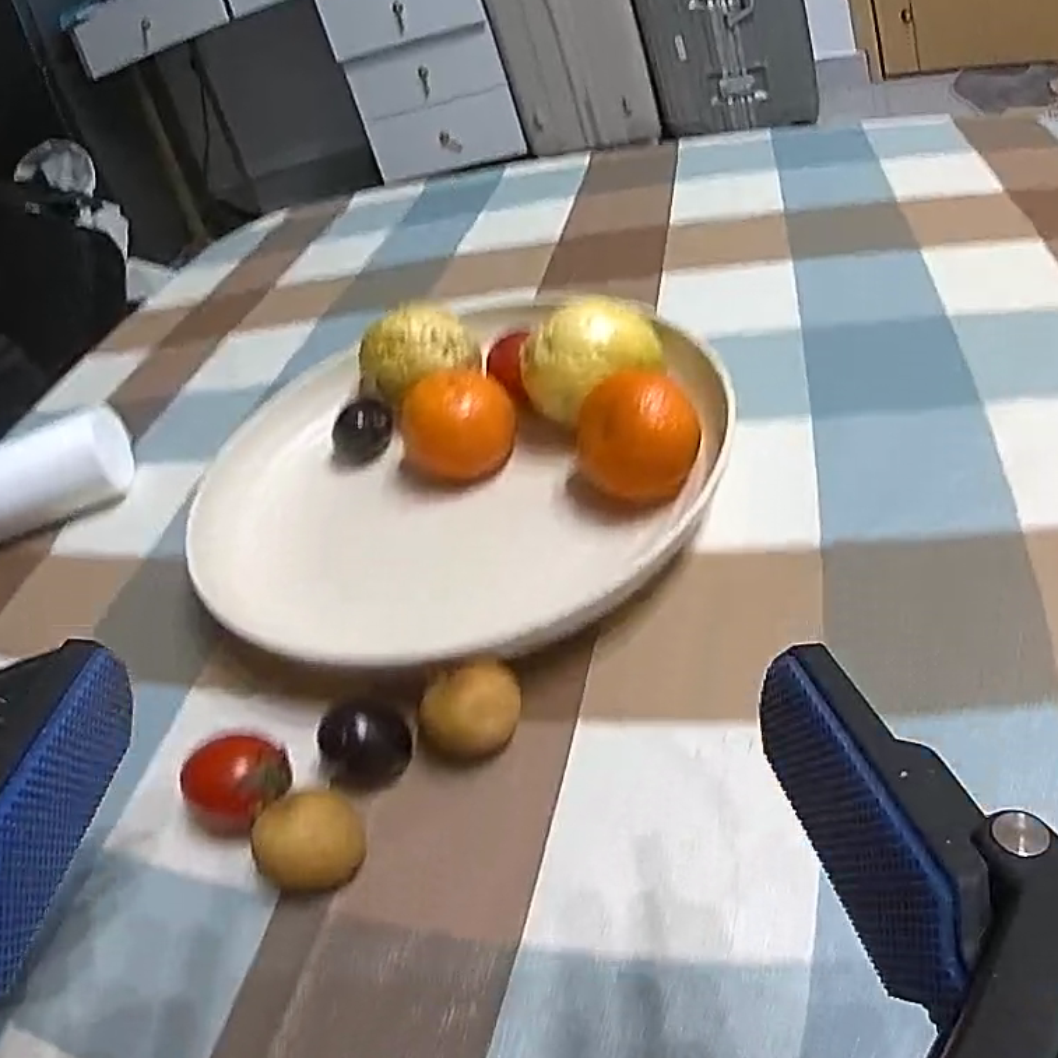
Prompt: narrower than 0.5 inches, the dark plum at pixel <366, 742>?
Response: no

Prompt: For my depth test, please say which of the dark plum at pixel <366, 742> and the small red tomato at pixel <509, 358> is the farther object.
Response: The more distant is the small red tomato.

